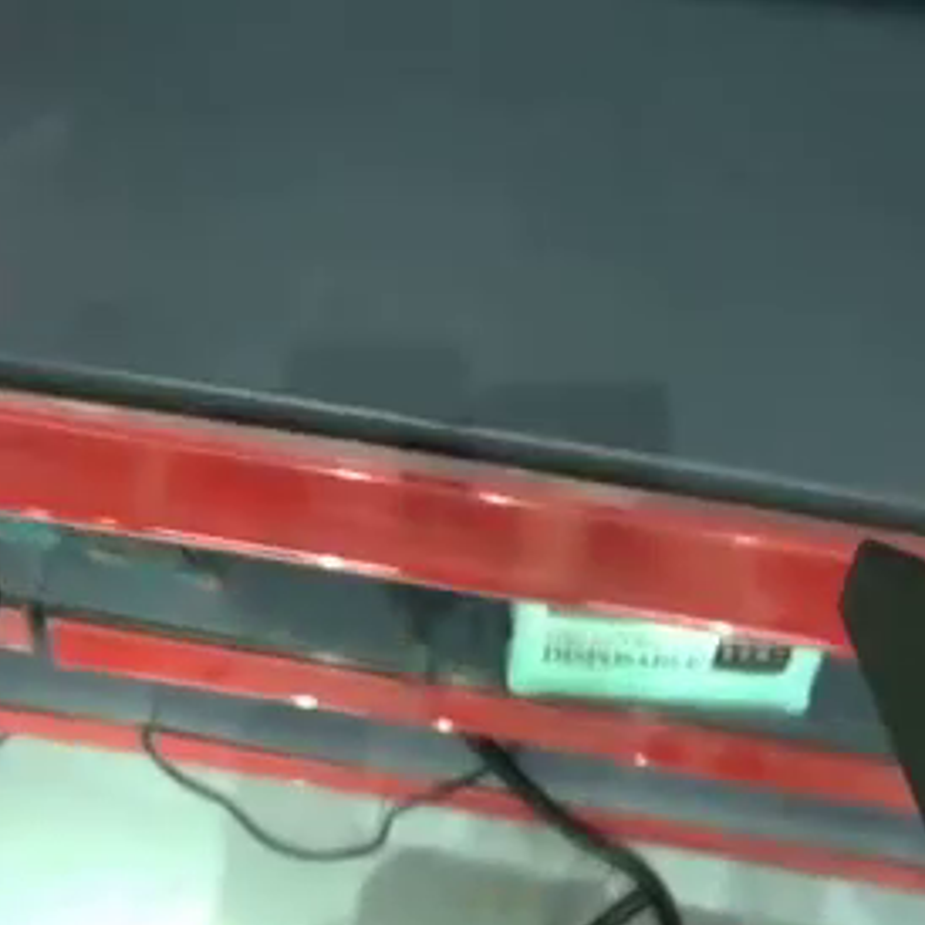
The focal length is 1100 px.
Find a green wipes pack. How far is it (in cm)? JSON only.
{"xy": [582, 656], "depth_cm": 61.4}
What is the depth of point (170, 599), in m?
0.654
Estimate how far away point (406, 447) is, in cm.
26.2
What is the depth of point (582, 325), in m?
0.264
